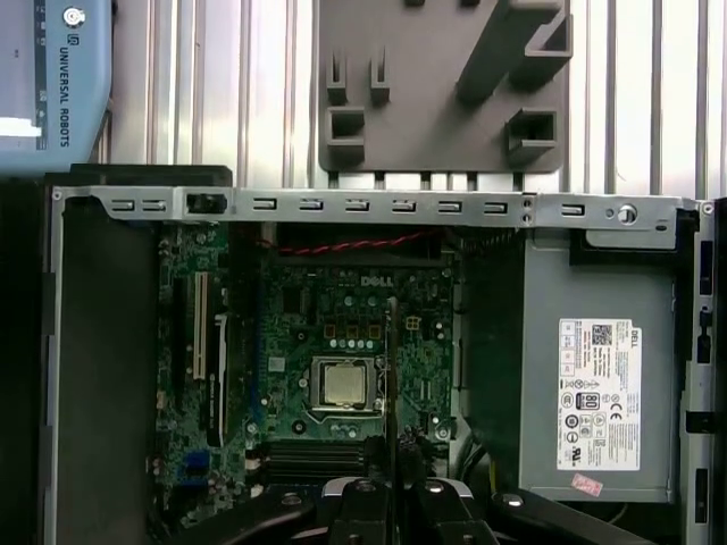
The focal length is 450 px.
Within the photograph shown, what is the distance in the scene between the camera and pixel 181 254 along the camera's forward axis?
37.1 centimetres

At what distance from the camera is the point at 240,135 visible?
15.14 inches

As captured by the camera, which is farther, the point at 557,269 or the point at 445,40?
the point at 445,40

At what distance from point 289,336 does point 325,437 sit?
0.09 metres

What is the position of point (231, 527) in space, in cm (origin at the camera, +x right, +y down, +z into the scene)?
(-2.8, 5.3, 9.5)

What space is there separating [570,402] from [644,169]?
25.7 cm

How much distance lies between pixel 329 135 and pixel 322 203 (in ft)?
0.49

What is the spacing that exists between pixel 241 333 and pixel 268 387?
0.231 ft

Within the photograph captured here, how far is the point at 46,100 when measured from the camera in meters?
0.35

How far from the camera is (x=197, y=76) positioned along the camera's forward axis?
385 millimetres

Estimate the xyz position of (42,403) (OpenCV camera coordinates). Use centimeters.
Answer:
(-15.9, 6.2, 22.1)

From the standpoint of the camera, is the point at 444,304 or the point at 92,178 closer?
the point at 92,178

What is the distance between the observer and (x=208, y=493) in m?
0.37

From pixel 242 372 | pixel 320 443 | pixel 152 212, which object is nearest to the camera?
pixel 152 212

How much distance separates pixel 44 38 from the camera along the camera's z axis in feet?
1.16

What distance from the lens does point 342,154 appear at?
0.36 meters

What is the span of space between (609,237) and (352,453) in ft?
0.83

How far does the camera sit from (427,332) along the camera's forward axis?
369mm

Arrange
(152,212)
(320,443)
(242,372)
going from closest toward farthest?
1. (152,212)
2. (242,372)
3. (320,443)

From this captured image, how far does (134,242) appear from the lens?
334 mm

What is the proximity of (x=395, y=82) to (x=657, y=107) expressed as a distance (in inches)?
8.89

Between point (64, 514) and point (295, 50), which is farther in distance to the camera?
point (295, 50)

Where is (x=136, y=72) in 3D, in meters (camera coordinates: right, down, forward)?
(-0.195, -0.179, 0.385)
